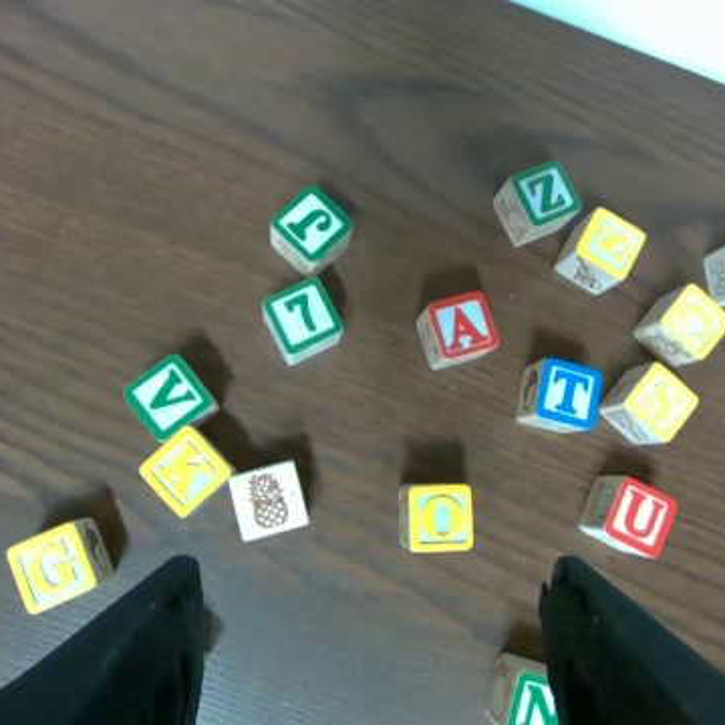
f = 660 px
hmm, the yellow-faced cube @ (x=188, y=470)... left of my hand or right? left
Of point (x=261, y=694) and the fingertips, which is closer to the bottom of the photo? point (x=261, y=694)
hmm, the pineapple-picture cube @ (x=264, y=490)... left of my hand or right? left
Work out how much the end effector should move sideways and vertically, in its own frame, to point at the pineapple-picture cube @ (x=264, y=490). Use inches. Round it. left by 2 / down by 4
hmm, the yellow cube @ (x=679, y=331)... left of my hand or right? right
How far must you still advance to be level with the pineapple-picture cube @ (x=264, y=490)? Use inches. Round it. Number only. 7
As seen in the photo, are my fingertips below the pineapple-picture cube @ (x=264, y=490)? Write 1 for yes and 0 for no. 1
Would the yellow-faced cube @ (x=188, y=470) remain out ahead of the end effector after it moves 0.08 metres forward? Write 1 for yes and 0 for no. 1
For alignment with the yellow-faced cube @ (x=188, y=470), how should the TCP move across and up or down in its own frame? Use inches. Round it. left by 3 / down by 4
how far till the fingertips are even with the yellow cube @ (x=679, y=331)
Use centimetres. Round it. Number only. 24
